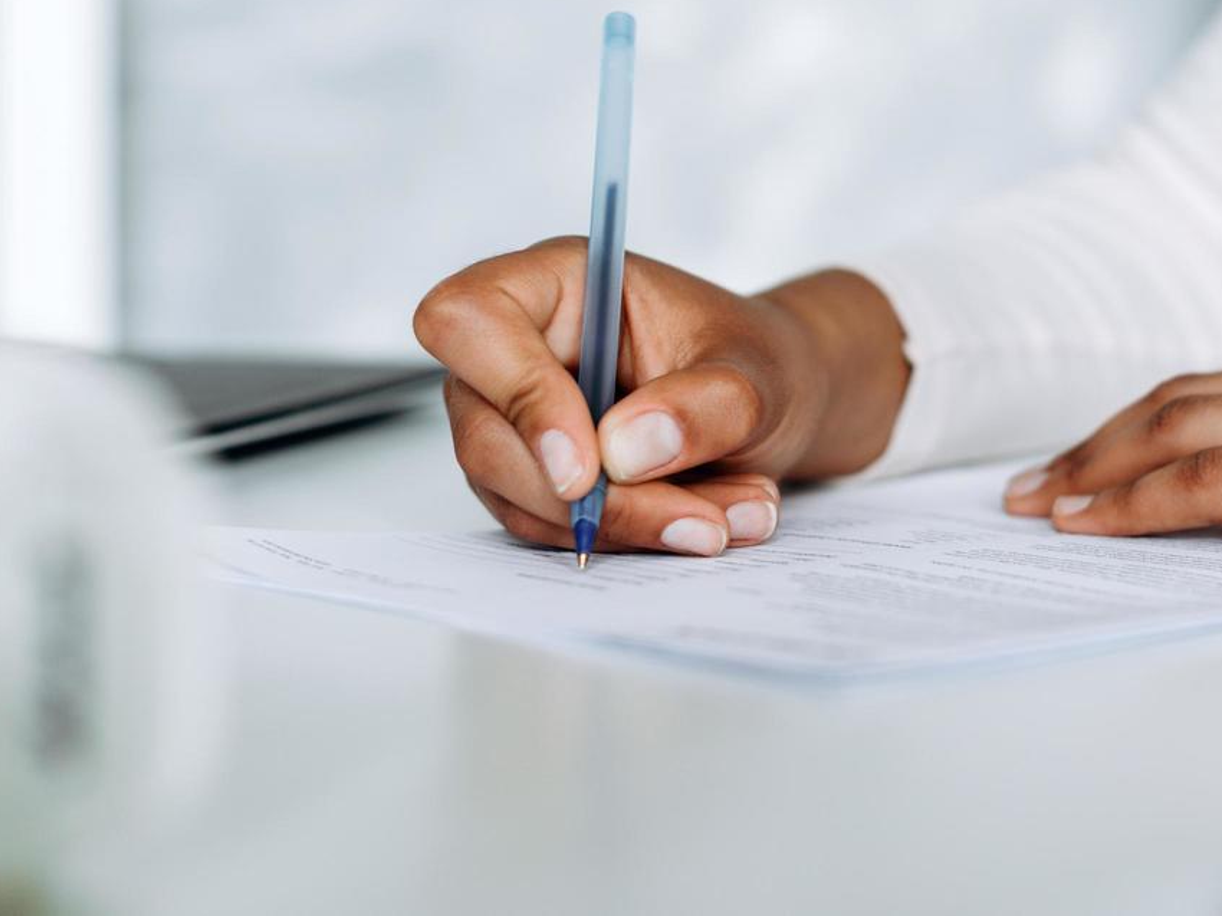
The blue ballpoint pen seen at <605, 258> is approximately 9mm in width.
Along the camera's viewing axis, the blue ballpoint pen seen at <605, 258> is 755mm out.
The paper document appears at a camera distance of 707mm.
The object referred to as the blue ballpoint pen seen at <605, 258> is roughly 143mm long.
